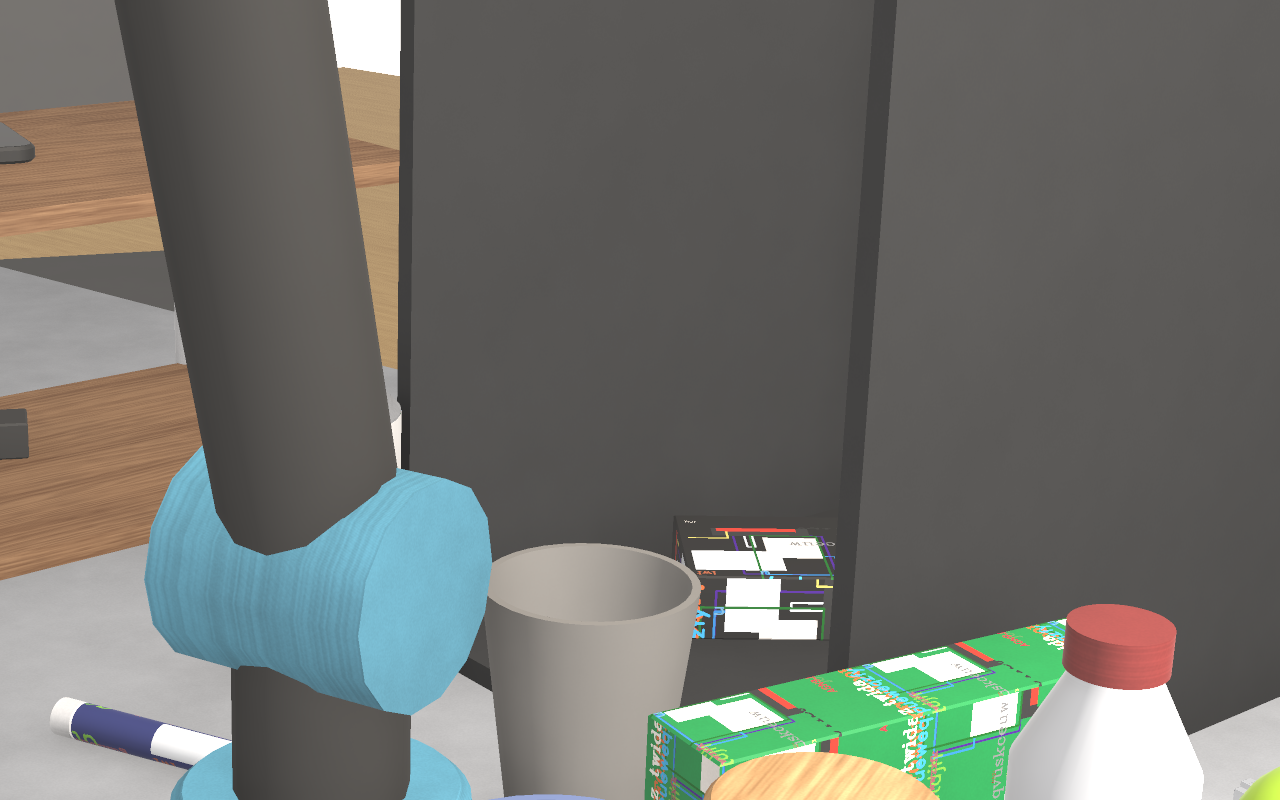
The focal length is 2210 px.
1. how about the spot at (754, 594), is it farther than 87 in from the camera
no
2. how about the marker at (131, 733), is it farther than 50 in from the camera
no
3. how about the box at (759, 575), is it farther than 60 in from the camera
no
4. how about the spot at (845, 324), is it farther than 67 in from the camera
no
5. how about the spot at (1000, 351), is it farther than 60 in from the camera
no
